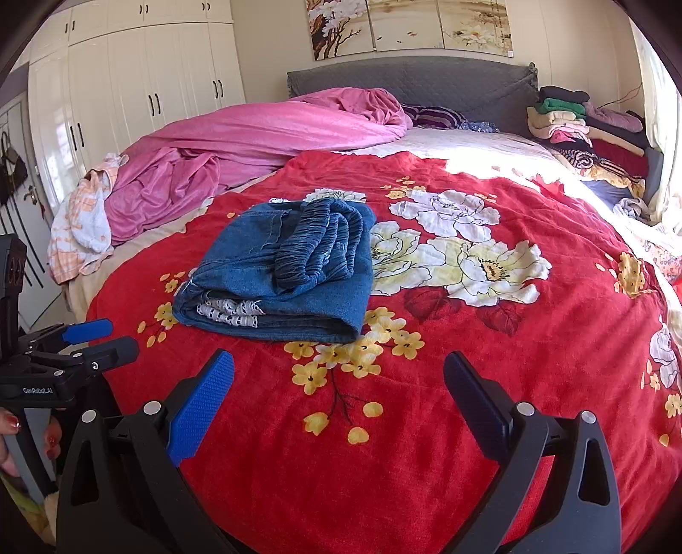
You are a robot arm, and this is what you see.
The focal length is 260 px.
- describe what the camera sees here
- A bedroom with a bed covered in bedding and clothes, seen past black gripper jaws, with white wardrobes and a padded headboard behind.
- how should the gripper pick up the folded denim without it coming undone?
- Pinch all the folded layers together along a thick edge and lift slowly, keeping it level.
- Would you say the spot at pixel column 399, row 418 sits under 0.3 meters away from the camera? Return a boolean.
- true
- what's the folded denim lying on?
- It's on the red floral blanket on the bed.
- Would you say the spot at pixel column 430, row 93 sits under 3 meters away from the camera? Return a boolean.
- true
- Which lies at a shorter distance from the camera: the grey headboard seen at column 426, row 77 or the crumpled pink duvet seen at column 264, row 132?
- the crumpled pink duvet
- Please tell me whether the elastic waistband seen at column 311, row 247 or the spot at pixel column 432, row 241 is farther from the camera.
- the spot at pixel column 432, row 241
